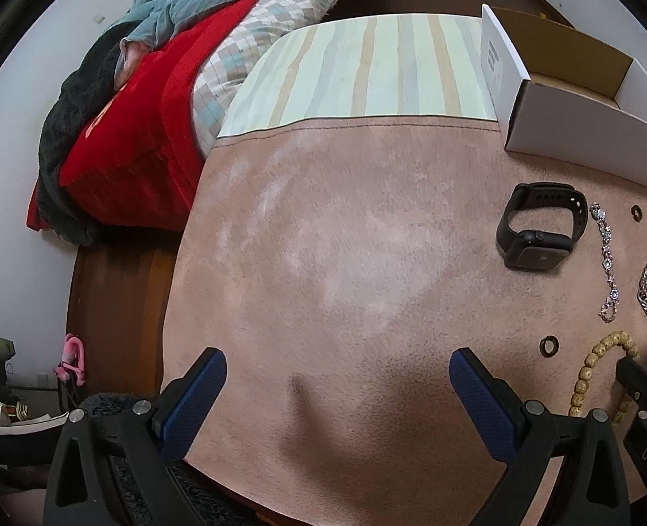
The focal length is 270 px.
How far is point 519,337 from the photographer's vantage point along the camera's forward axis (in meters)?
0.13

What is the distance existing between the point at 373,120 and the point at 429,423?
0.730 ft

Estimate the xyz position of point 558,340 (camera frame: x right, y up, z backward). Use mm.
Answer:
(144, -47, -115)

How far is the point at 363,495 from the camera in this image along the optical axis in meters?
0.13

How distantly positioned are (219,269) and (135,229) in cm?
110.2

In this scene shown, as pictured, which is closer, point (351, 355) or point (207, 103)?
point (351, 355)

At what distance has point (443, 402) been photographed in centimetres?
13.3

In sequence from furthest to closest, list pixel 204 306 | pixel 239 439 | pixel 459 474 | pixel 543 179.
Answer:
pixel 204 306
pixel 239 439
pixel 543 179
pixel 459 474

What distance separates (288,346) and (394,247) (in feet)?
0.31

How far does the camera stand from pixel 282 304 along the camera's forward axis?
18.2cm

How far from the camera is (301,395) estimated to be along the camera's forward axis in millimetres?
162

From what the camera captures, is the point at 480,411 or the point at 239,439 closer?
the point at 480,411

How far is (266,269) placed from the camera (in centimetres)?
19.3

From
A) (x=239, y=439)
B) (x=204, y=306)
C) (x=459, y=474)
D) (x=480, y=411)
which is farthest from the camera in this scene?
(x=204, y=306)

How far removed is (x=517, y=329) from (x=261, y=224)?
0.19m

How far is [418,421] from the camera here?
0.13 meters

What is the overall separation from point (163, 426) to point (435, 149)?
0.22 m

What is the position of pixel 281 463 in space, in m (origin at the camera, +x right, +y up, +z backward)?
(-0.031, -0.141, -0.152)

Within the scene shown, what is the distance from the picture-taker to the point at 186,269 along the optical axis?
221 mm

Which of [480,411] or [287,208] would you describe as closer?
[480,411]

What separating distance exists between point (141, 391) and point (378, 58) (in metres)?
1.19

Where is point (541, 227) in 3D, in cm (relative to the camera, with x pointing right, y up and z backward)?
(14.2, 2.4, -13.5)

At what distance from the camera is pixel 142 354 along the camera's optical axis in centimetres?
82.4
